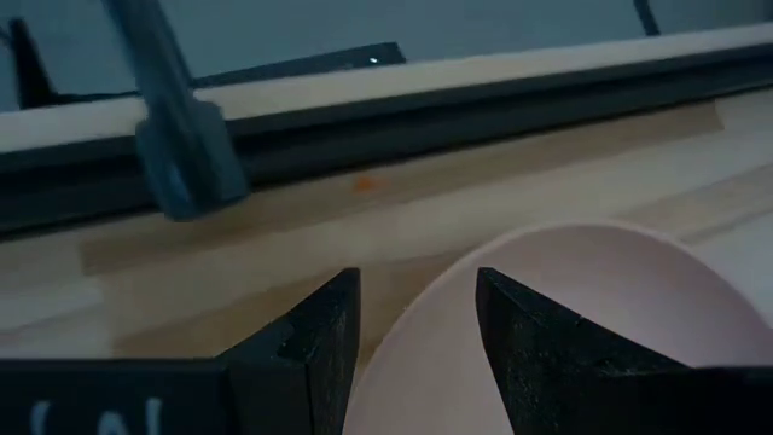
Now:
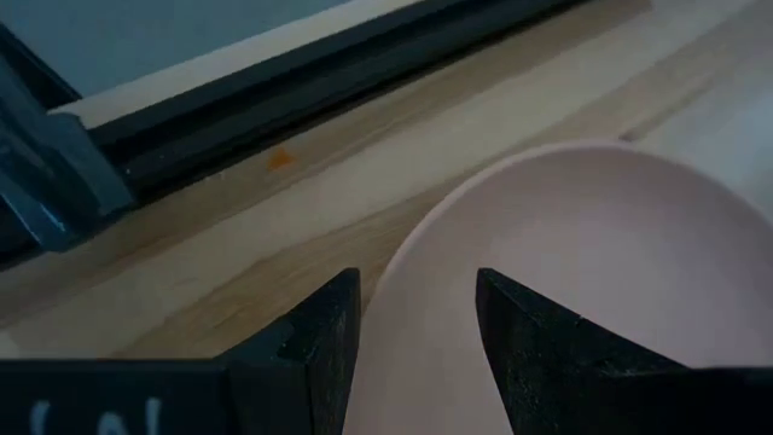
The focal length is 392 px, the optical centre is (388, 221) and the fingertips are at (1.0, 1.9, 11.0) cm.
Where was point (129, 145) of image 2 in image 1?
[252, 142]
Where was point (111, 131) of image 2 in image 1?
[242, 126]
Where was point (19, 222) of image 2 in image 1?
[149, 185]
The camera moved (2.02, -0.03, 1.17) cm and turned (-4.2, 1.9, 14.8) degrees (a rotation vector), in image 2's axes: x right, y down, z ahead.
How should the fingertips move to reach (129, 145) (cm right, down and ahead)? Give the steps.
Match in image 1: (252, 142)
Lens distortion: small
Corrected for the turn = (252, 142) rotated by (4.2, -1.9, -14.8) degrees = (215, 151)
Parallax in x = 215 - 129 = 86 px
Pixels from centre = 215 - 388 = -173 px
Depth = (focal length * move right - pixels from centre * move ahead) / parallax = (392 * 2.02 - (-173) * 1.17) / 86 = (791.84 - (-202.41)) / 86 = 994.25 / 86 = 11.6 cm
Right of the camera = (x - centre x) * depth / focal length = (129 - 388) * 11.6 / 392 = -7.7 cm
Down from the camera = (y - centre y) * depth / focal length = (145 - 221) * 11.6 / 392 = -2.2 cm
From the fingertips = (right, down, depth) - fingertips = (-7.7, -2.2, 11.6) - (1.0, 1.9, 11.0) = (-8.7, -4.1, 0.6) cm
Between the fingers? no
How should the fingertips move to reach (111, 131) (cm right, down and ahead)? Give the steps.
Match in image 1: (242, 126)
Lens distortion: small
Corrected for the turn = (242, 126) rotated by (4.2, -1.9, -14.8) degrees = (201, 138)
Parallax in x = 201 - 111 = 90 px
Pixels from centre = 201 - 388 = -187 px
Depth = (focal length * move right - pixels from centre * move ahead) / parallax = (392 * 2.02 - (-187) * 1.17) / 90 = (791.84 - (-218.79)) / 90 = 1010.63 / 90 = 11.2 cm
Right of the camera = (x - centre x) * depth / focal length = (111 - 388) * 11.2 / 392 = -7.9 cm
Down from the camera = (y - centre y) * depth / focal length = (131 - 221) * 11.2 / 392 = -2.6 cm
From the fingertips = (right, down, depth) - fingertips = (-7.9, -2.6, 11.2) - (1.0, 1.9, 11.0) = (-8.9, -4.5, 0.2) cm
Between the fingers? no
